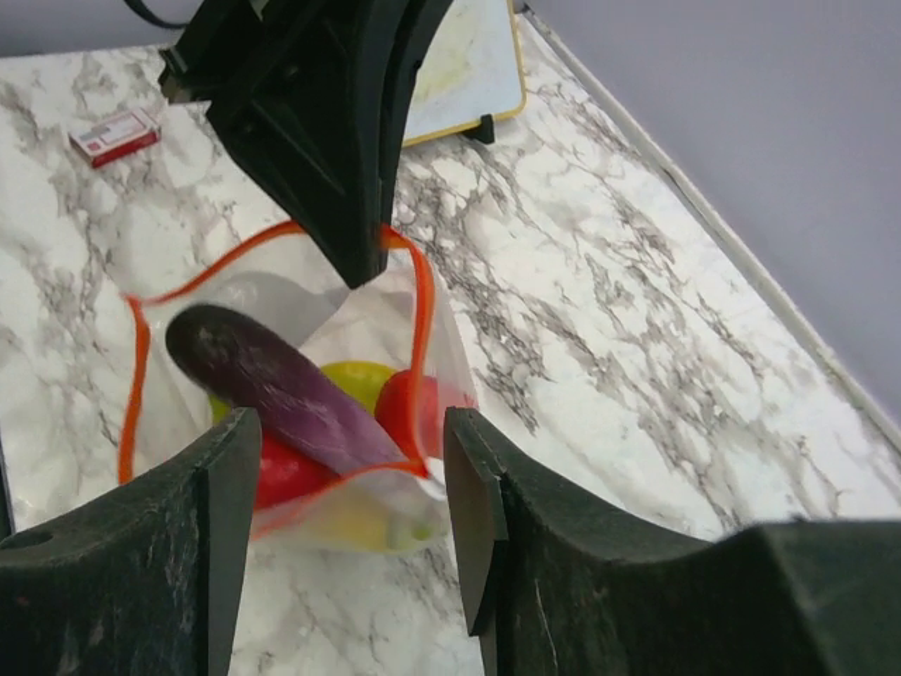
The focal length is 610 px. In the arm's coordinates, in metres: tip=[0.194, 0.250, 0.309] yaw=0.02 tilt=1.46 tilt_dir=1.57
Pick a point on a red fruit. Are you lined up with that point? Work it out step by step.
Red fruit: at (292, 475)
Spot straight below the gripper: (282, 617)
Gap right in the picture ≈ -0.010 m
Gap up in the picture ≈ 0.021 m
Picture right, in the arm's axes = (cos(yaw), sin(yaw)) = (cos(0.02), sin(0.02)) = (1.000, 0.020)
Picture up, in the arm's axes = (-sin(yaw), cos(yaw)) = (-0.020, 1.000)
Move = gap right × picture right + gap up × picture up = -0.010 × (1.000, 0.020) + 0.021 × (-0.020, 1.000) = (-0.010, 0.021) m
Goal = tip + move = (0.194, 0.250) + (-0.010, 0.021) = (0.184, 0.271) m
Length of the move = √((-0.010)² + 0.021²) = 0.023 m
Lined up (within 0.02 m)? 0.023 ≥ 0.02, so no
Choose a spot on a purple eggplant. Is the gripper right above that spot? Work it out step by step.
Purple eggplant: at (238, 359)
Spot straight below the gripper: (282, 617)
Gap right in the picture ≈ -0.035 m
Gap up in the picture ≈ 0.058 m
Picture right, in the arm's axes = (cos(yaw), sin(yaw)) = (cos(0.02), sin(0.02)) = (1.000, 0.020)
Picture up, in the arm's axes = (-sin(yaw), cos(yaw)) = (-0.020, 1.000)
Move = gap right × picture right + gap up × picture up = -0.035 × (1.000, 0.020) + 0.058 × (-0.020, 1.000) = (-0.036, 0.057) m
Goal = tip + move = (0.194, 0.250) + (-0.036, 0.057) = (0.158, 0.307) m
Length of the move = √((-0.036)² + 0.057²) = 0.067 m
Lined up (within 0.02 m)? 0.067 ≥ 0.02, so no
